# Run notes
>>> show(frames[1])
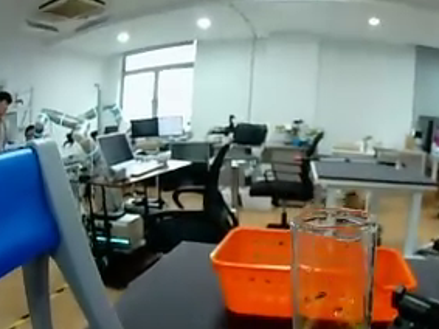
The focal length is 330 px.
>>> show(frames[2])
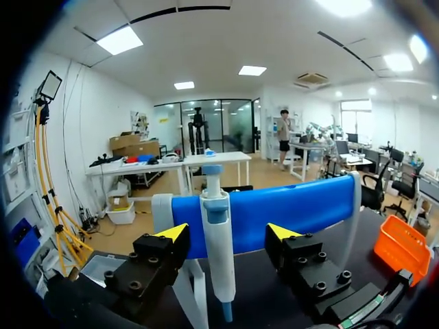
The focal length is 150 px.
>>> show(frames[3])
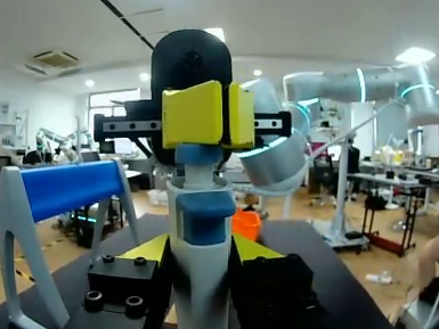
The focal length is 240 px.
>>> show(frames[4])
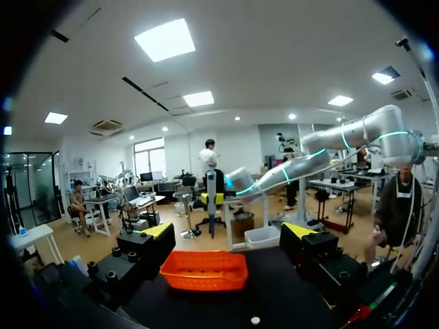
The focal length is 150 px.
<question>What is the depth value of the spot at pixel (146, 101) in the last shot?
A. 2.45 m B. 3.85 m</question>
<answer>A</answer>
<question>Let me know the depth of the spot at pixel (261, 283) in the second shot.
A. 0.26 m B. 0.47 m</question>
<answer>A</answer>
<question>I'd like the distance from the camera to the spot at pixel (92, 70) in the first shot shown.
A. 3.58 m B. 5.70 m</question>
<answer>B</answer>
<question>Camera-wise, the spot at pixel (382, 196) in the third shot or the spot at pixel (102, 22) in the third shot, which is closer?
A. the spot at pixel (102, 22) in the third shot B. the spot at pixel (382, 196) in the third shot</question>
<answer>A</answer>
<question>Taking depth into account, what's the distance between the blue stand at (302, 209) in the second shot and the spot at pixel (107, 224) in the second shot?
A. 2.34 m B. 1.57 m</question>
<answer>A</answer>
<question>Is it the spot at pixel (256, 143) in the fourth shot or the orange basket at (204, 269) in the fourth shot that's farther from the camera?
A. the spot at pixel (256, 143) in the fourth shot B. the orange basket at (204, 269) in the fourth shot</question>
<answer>A</answer>
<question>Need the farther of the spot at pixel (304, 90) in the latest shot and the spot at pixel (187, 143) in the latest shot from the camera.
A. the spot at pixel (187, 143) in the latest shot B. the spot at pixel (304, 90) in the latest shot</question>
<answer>A</answer>
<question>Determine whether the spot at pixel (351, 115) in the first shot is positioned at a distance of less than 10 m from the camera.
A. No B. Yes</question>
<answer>B</answer>
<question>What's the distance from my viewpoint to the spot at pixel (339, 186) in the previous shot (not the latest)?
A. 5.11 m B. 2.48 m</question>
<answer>B</answer>
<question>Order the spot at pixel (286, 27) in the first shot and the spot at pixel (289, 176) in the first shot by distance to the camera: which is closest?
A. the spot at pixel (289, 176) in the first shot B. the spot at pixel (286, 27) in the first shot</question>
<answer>A</answer>
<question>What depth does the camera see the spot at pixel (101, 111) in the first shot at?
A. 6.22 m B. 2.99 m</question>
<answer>B</answer>
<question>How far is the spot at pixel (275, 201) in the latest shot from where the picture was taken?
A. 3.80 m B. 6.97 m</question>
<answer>A</answer>
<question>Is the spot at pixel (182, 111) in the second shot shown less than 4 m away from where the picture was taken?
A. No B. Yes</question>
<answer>A</answer>
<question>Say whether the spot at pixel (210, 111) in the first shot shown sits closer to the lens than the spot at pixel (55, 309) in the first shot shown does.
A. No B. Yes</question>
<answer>A</answer>
